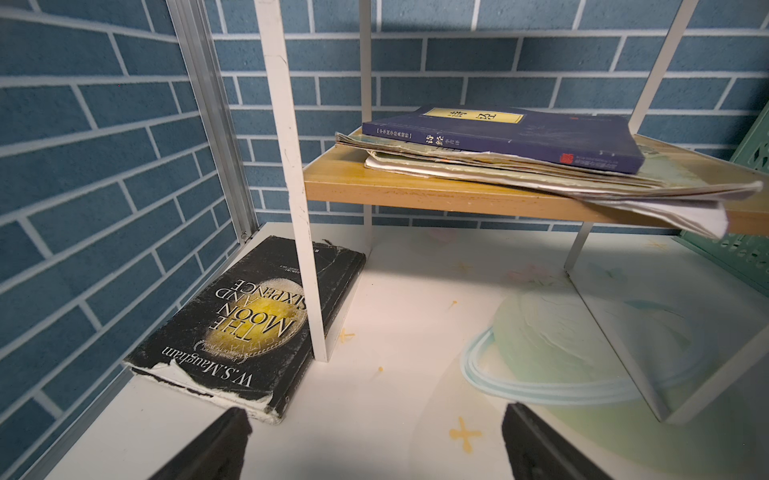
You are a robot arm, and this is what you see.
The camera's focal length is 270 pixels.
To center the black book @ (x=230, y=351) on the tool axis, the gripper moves 0.13 m left and 0.09 m down.
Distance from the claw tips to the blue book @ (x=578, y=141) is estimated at 0.19 m.
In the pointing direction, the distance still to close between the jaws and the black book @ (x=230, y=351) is 0.12 m.
